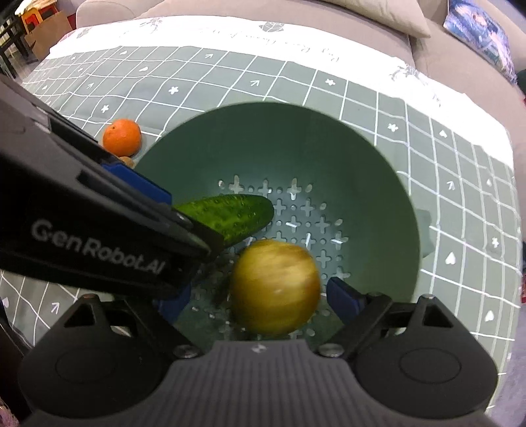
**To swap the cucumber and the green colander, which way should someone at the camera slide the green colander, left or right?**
left

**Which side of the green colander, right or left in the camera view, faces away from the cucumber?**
right

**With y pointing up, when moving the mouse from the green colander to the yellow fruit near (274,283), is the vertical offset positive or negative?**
negative

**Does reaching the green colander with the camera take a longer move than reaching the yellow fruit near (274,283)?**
yes

